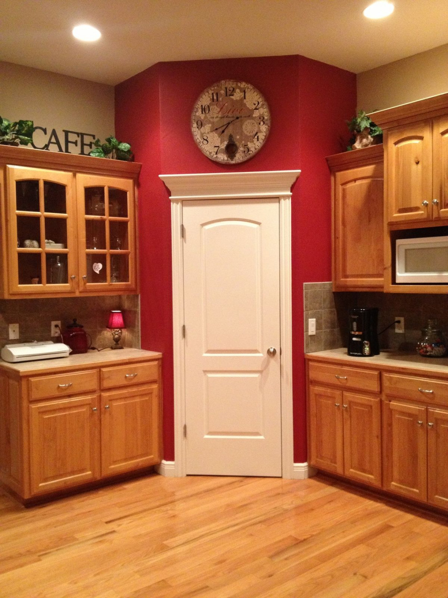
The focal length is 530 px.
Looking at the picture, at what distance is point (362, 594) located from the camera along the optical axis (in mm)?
2361

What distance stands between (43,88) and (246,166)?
5.26ft

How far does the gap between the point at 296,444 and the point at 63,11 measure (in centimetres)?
309

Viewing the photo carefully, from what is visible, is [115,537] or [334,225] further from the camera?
[334,225]

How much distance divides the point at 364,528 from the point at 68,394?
1961 millimetres

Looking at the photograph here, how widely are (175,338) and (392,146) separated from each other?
191 centimetres

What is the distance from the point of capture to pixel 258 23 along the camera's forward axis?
10.4 feet

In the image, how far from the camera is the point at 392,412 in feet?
10.5

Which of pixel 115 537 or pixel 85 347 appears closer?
pixel 115 537

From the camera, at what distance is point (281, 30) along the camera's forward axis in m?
3.25

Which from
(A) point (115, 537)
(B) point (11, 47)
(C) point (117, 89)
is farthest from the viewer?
(C) point (117, 89)

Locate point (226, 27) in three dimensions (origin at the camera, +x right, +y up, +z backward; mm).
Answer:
(16, 1640, -3201)

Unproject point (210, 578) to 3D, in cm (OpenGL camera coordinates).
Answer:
(-7, -132, -250)

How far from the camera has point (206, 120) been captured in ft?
12.1

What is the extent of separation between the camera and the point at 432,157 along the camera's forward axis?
3049 mm

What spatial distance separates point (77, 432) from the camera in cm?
345

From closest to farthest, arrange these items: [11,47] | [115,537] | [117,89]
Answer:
[115,537]
[11,47]
[117,89]

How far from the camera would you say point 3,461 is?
3533 millimetres

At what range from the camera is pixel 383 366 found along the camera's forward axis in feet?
10.6

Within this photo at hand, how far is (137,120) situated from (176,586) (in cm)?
308

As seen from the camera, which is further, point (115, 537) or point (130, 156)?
point (130, 156)

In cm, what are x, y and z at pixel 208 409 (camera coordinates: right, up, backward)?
(-11, -79, -377)

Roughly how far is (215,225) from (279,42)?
125cm
